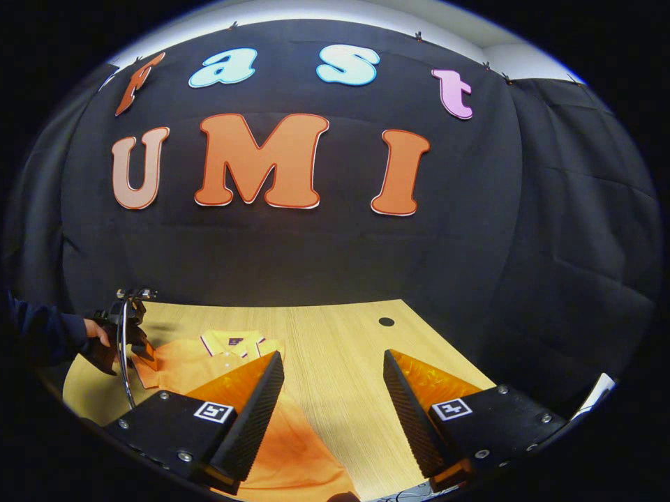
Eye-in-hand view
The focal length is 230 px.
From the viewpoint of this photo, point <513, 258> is 583 mm away.
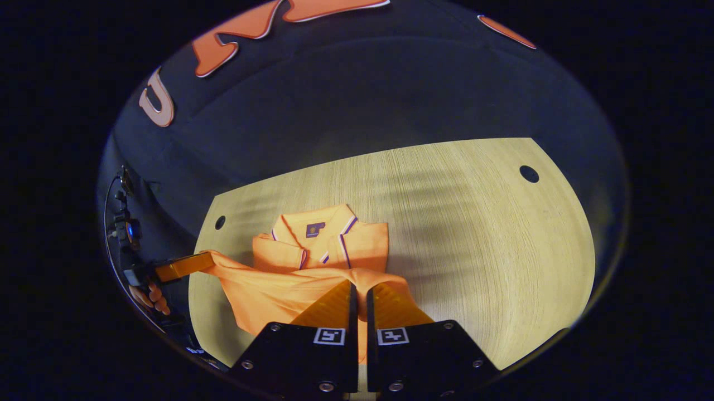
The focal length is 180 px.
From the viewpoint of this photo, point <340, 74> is 215 mm away.
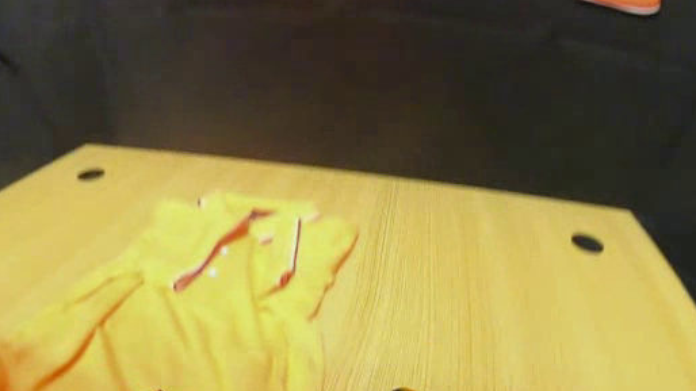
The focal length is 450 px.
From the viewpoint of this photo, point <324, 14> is 613 mm away.
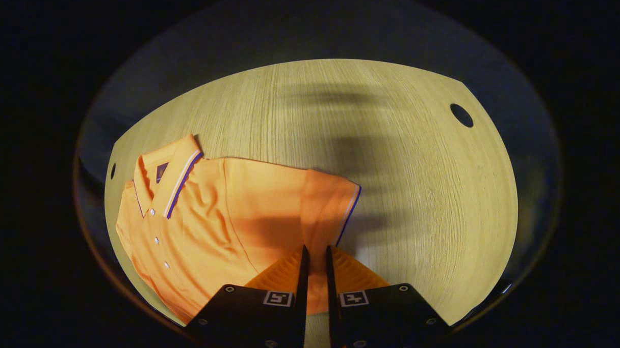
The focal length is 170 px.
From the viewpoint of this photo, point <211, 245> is 127 mm away.
